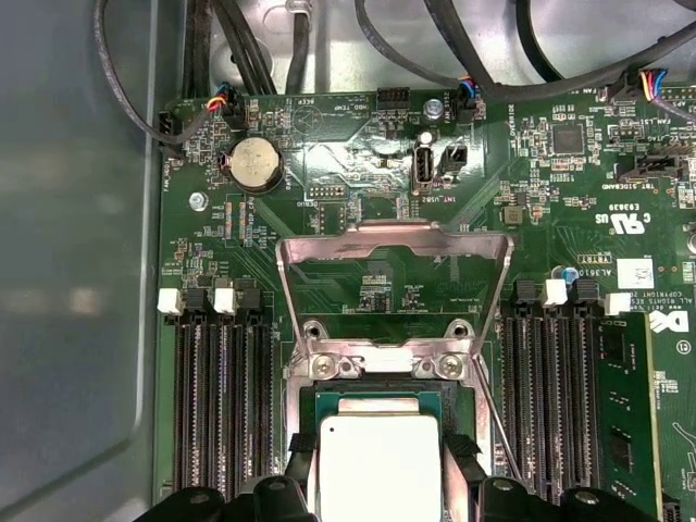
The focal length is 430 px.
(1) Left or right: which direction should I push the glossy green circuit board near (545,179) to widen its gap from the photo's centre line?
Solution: right
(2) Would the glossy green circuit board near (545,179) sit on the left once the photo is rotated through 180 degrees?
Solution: yes
